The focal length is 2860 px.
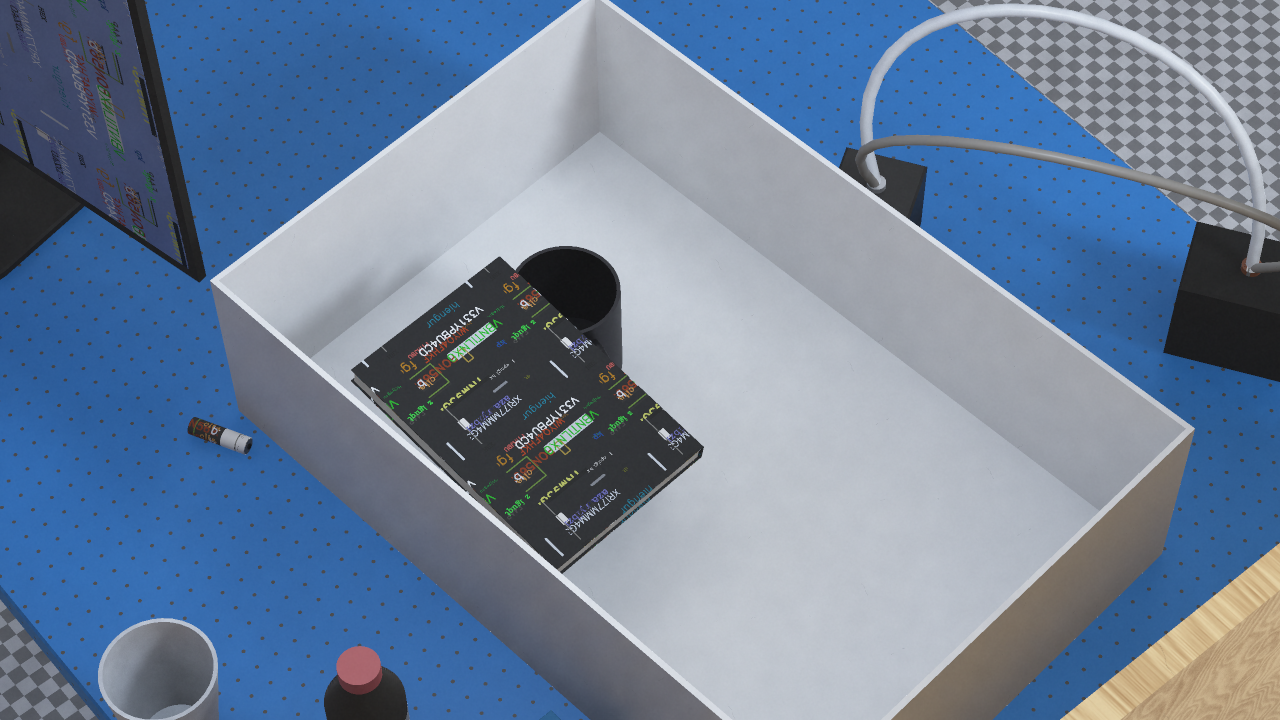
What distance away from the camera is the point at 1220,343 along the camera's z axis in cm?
223.1

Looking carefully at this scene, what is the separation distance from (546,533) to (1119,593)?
1.428 feet

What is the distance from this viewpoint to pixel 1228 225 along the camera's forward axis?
3.531m

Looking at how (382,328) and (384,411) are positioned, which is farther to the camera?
(382,328)

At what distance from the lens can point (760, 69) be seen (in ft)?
8.008

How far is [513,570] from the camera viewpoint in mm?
2009

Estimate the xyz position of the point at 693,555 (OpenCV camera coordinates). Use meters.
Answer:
(0.040, 0.147, 2.159)

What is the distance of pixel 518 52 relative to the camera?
2230 mm

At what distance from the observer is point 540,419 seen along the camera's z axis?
6.890 feet

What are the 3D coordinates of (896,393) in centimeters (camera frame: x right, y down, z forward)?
(20.1, 2.6, 224.3)

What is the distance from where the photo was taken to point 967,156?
2.383 meters

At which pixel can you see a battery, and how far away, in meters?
(220,435), 2.214 meters

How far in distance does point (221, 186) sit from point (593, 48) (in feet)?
1.095

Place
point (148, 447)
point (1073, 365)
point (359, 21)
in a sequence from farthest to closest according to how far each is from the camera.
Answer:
point (359, 21) > point (148, 447) > point (1073, 365)

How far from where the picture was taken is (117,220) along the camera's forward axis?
2.241 metres

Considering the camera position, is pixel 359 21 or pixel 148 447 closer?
pixel 148 447

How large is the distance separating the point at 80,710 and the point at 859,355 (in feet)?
4.123

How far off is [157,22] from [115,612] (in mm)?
590
